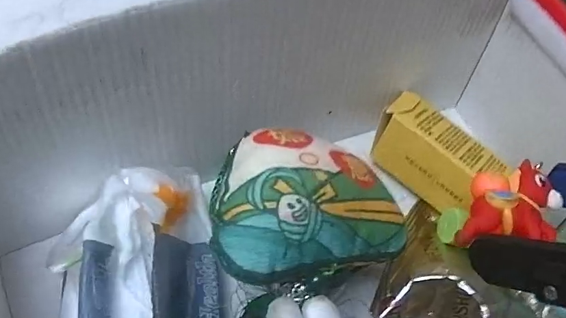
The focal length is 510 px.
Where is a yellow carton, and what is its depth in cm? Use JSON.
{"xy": [419, 148], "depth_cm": 24.7}
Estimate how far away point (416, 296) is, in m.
0.194
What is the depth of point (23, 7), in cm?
30.0
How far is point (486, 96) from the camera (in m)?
0.281
